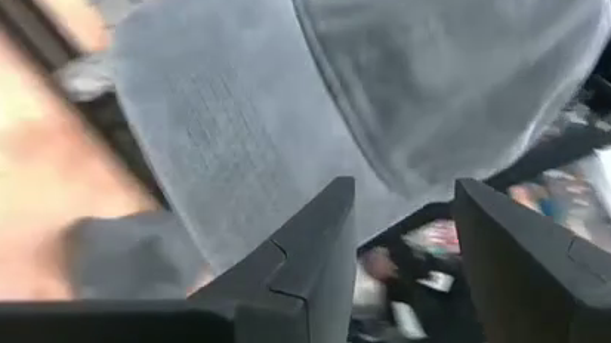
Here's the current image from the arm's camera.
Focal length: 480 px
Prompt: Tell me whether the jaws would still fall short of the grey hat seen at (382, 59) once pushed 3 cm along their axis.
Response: yep

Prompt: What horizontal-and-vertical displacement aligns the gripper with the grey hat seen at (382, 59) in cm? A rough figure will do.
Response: 0 cm left, 1 cm up

